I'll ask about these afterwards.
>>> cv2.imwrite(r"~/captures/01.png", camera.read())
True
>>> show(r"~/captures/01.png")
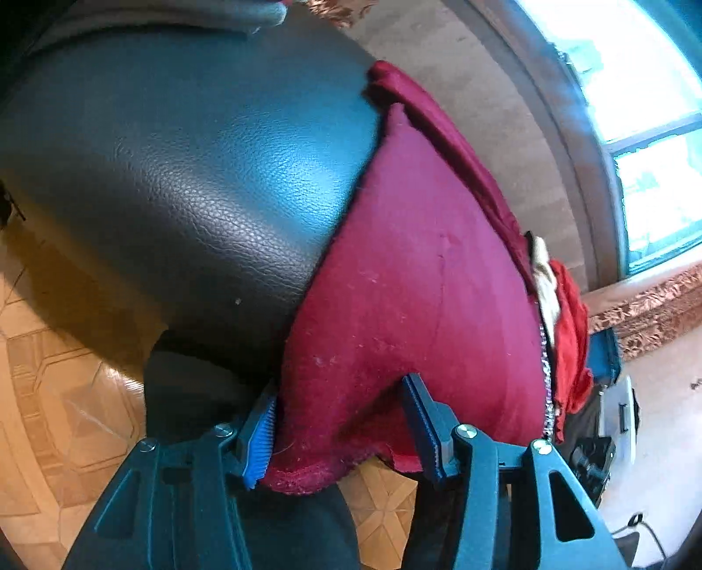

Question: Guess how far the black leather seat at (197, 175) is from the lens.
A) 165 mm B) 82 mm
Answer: B)

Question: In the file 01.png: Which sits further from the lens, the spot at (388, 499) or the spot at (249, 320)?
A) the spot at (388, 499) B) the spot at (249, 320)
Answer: A)

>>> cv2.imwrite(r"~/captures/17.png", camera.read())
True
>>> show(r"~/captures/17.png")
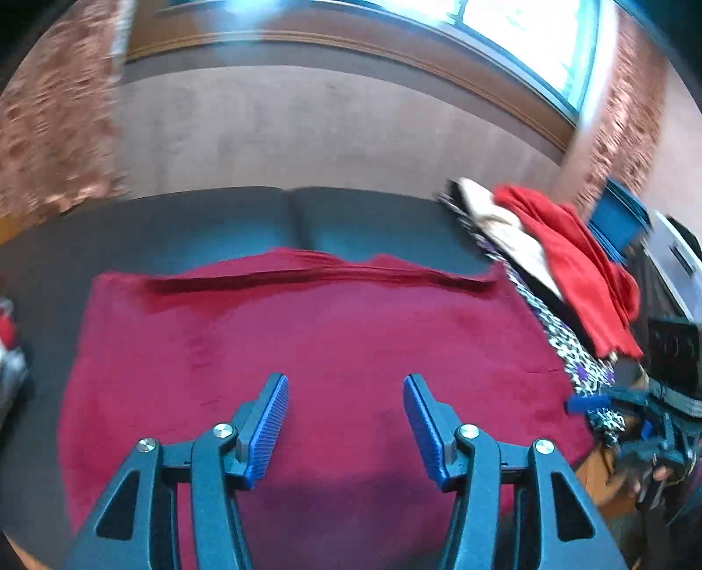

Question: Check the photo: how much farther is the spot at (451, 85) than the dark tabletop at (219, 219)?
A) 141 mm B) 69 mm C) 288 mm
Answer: A)

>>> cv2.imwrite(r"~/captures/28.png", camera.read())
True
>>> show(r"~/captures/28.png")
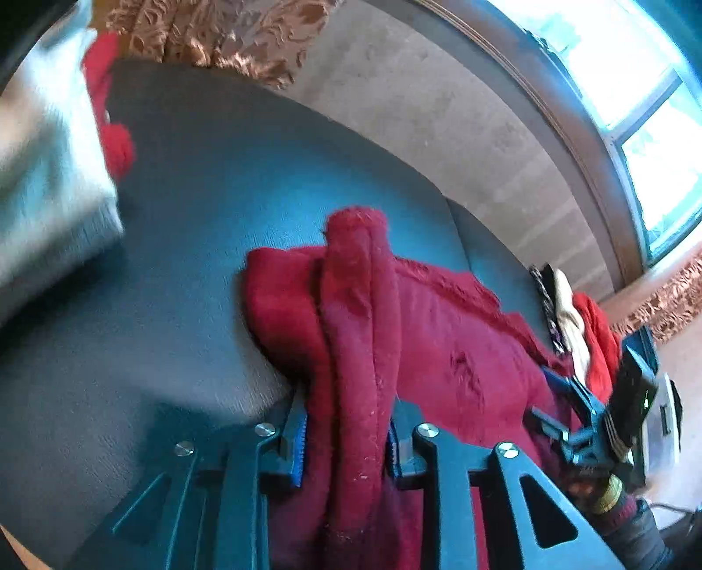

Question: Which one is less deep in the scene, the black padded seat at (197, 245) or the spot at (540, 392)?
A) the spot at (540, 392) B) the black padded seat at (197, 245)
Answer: B)

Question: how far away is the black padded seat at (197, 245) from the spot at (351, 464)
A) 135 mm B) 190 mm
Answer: A)

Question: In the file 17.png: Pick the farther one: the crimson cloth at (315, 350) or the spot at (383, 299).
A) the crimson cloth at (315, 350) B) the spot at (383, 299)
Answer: B)

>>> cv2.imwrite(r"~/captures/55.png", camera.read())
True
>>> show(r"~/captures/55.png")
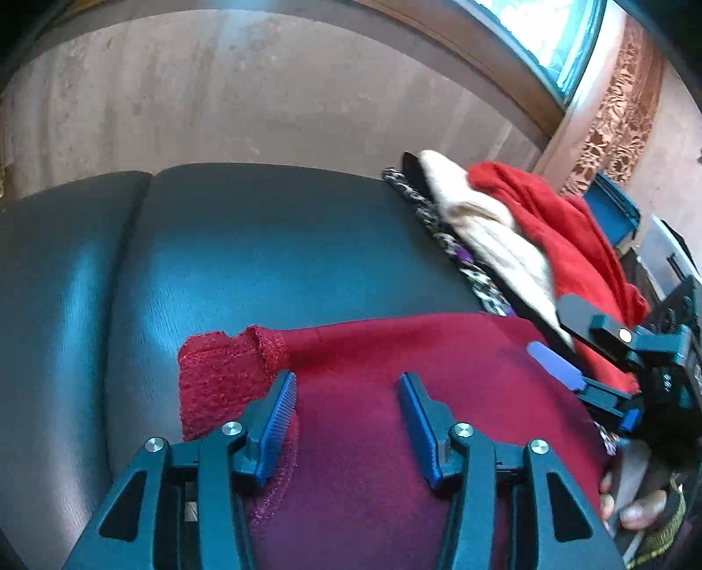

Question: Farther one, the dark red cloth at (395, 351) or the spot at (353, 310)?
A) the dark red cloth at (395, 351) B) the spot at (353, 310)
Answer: B)

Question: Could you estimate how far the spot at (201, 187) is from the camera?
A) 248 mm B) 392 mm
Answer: A)

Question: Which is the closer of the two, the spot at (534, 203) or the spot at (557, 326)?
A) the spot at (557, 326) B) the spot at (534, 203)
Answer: A)

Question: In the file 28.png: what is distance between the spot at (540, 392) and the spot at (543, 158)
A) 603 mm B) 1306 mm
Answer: A)

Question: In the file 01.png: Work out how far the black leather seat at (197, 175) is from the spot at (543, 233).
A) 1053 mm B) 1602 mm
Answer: A)

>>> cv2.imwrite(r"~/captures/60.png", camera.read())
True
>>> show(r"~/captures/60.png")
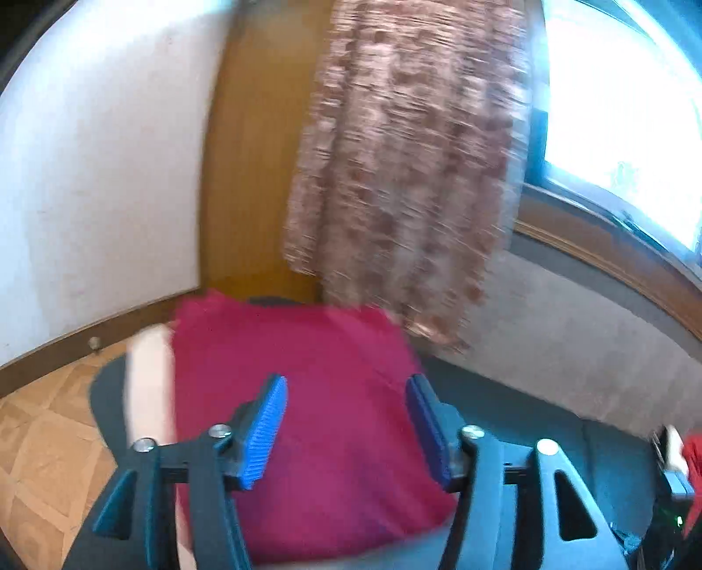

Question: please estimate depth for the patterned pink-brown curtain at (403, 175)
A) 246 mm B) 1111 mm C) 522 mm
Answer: C)

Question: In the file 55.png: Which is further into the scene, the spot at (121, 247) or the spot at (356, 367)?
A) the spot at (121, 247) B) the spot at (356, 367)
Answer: A)

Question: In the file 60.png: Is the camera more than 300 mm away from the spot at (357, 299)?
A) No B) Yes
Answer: B)

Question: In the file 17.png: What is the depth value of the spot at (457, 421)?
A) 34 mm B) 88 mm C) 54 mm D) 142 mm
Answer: B)

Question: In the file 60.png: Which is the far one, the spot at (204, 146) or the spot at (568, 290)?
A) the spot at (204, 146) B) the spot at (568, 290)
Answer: A)

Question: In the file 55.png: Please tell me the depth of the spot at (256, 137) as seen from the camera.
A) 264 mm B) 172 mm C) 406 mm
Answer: C)

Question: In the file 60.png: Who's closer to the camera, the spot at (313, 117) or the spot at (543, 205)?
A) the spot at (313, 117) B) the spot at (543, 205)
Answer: B)

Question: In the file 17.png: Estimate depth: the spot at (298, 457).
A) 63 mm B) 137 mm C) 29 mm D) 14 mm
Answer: B)

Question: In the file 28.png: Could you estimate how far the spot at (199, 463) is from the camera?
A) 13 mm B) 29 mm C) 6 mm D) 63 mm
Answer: D)

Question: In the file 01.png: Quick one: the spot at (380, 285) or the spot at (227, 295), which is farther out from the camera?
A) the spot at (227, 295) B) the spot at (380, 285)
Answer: B)

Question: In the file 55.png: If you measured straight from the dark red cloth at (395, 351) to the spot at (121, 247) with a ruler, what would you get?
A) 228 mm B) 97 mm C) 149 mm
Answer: A)

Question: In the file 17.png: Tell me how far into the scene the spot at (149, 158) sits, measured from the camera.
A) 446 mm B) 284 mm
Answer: A)

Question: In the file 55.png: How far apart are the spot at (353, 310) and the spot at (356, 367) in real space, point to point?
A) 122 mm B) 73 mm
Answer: B)

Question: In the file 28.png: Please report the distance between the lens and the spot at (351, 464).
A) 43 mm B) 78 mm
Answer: B)

